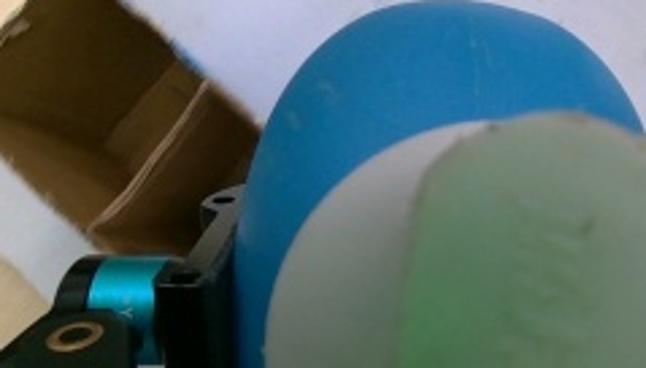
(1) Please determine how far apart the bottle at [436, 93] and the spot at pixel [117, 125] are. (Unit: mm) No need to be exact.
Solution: Measured in 3D, the distance from the bottle at [436, 93] to the spot at pixel [117, 125] is 423 mm.
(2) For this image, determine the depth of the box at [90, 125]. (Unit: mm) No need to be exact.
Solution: In this image, the depth of the box at [90, 125] is roughly 438 mm.
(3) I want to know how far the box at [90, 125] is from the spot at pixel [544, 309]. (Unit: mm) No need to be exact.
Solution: The segment joining the box at [90, 125] and the spot at pixel [544, 309] has a length of 427 mm.
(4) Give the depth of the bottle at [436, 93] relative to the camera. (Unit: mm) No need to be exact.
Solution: In camera coordinates, the bottle at [436, 93] has a depth of 81 mm.
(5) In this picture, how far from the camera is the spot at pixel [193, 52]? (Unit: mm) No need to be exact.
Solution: In camera coordinates, the spot at pixel [193, 52] has a depth of 469 mm.
